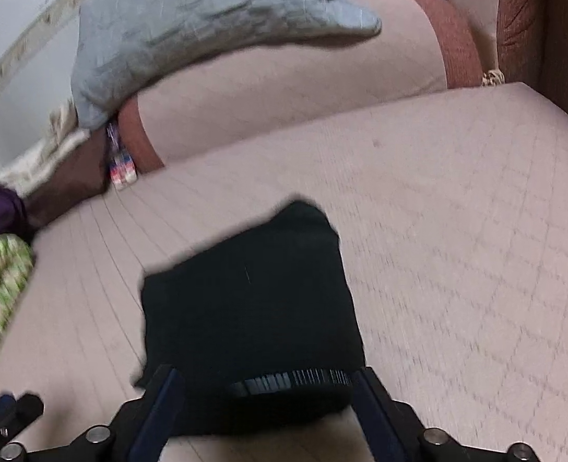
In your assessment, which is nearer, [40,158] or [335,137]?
[335,137]

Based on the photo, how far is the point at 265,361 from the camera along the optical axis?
0.19 metres

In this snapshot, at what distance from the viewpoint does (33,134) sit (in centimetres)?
89.8

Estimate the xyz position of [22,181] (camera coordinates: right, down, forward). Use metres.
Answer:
(-0.653, -0.161, 0.608)

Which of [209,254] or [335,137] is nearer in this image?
[209,254]

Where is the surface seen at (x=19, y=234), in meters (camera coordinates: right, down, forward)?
(-0.638, -0.022, 0.583)

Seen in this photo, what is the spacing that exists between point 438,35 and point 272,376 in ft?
2.06

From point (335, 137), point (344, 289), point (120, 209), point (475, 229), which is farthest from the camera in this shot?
point (120, 209)

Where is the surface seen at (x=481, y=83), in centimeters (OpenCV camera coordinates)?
(39.6, -31.5, 50.8)

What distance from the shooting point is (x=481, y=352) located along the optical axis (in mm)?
189

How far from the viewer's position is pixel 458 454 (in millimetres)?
56

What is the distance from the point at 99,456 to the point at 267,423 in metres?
0.17

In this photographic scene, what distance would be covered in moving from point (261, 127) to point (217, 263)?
40.4 centimetres

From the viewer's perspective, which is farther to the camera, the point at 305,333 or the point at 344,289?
the point at 344,289

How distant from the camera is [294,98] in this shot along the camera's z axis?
0.56m

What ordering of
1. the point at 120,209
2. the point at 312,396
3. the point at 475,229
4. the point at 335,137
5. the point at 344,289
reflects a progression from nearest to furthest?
the point at 312,396 → the point at 344,289 → the point at 475,229 → the point at 335,137 → the point at 120,209

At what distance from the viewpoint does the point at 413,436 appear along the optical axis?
0.222 feet

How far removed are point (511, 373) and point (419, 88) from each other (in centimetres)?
52.3

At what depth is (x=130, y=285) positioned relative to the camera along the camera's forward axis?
1.251 feet

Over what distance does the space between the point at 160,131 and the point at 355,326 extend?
0.58m

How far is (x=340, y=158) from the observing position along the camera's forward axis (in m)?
0.43

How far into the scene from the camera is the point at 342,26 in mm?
464

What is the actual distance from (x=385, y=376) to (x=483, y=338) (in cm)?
8.2
